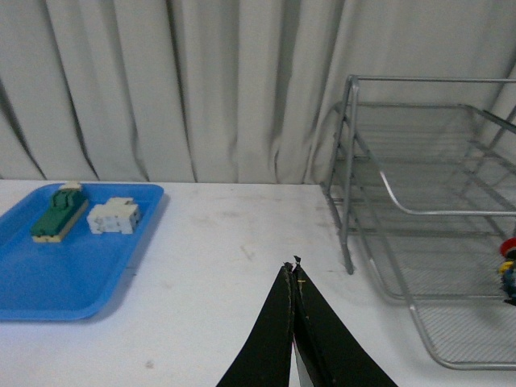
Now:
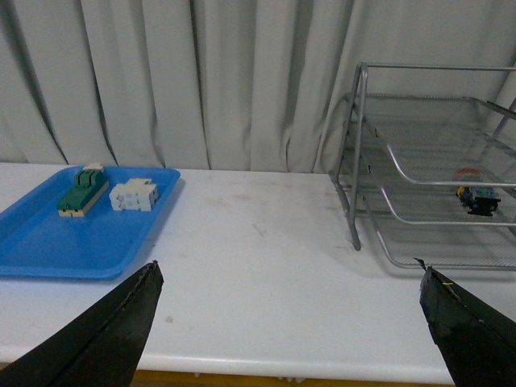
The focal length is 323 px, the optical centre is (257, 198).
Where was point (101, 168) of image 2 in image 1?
[79, 186]
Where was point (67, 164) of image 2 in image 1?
[44, 180]
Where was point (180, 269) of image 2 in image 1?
[162, 302]
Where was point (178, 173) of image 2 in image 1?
[161, 189]
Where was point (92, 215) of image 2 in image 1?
[69, 240]
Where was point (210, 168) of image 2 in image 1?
[195, 180]
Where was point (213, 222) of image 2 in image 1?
[198, 244]
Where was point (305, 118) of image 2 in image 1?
[295, 129]
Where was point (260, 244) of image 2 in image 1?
[248, 270]
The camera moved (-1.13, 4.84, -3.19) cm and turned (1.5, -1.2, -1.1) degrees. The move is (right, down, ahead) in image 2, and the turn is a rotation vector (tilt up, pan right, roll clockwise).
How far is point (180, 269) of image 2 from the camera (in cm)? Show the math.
In image 1: (162, 302)
Lens distortion: small
Without the rotation = (162, 302) rotated by (-1.5, 1.2, 1.1) degrees = (166, 309)
Disparity in y = 309 − 269 = 40 px
Pixels from centre = 309 − 198 = 111 px
Depth = (focal length × move down − pixels from centre × move ahead) ÷ disparity = (323 × 4.84 − 111 × (-3.19)) ÷ 40 = (1563.32 − (-354.09)) ÷ 40 = 1917.41 ÷ 40 = 47.9 cm
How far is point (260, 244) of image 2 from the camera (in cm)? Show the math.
In image 1: (248, 270)
Lens distortion: small
Without the rotation = (248, 270) rotated by (-1.5, 1.2, 1.1) degrees = (253, 279)
Disparity in y = 279 − 244 = 35 px
Pixels from centre = 279 − 198 = 81 px
Depth = (focal length × move down − pixels from centre × move ahead) ÷ disparity = (323 × 4.84 − 81 × (-3.19)) ÷ 35 = (1563.32 − (-258.39)) ÷ 35 = 1821.71 ÷ 35 = 52.0 cm
